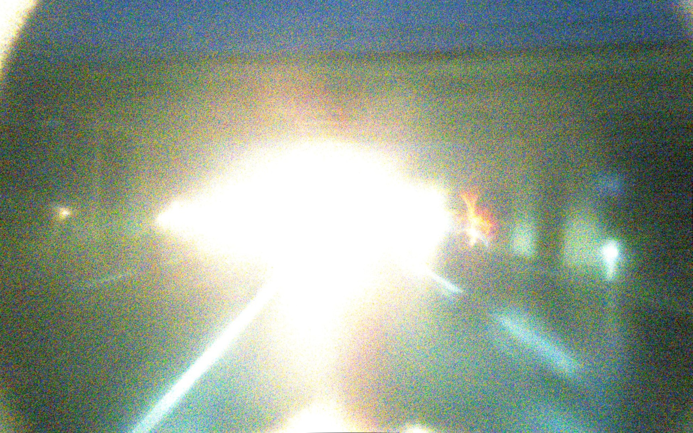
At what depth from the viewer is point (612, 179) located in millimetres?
15929

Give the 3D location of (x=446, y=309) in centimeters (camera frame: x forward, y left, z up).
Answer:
(903, -146, -143)

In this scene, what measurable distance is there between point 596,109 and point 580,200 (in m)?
2.47

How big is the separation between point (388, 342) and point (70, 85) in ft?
68.8

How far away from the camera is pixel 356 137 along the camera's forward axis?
29.1m

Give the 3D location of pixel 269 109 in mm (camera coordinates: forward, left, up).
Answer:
(22097, 3126, 3732)

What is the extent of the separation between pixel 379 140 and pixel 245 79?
11.4 metres

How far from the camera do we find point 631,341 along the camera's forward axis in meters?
15.6

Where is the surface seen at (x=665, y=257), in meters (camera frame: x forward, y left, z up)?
(15.45, -8.29, -1.12)

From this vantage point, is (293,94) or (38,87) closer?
(293,94)

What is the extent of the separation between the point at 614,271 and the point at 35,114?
23577mm

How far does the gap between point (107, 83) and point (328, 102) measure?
882cm

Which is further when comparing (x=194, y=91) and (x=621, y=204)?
(x=194, y=91)

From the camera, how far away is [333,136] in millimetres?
29295

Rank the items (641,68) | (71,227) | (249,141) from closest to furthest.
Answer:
(641,68), (71,227), (249,141)

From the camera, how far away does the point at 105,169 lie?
26.9 meters

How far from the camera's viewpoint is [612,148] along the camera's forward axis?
16.0 metres

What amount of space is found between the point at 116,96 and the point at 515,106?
15.8m

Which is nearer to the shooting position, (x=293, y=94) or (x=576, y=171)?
(x=576, y=171)

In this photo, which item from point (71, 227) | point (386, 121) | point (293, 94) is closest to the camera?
point (293, 94)

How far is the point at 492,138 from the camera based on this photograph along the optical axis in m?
27.2

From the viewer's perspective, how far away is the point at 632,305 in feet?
50.1

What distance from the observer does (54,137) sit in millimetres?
22301
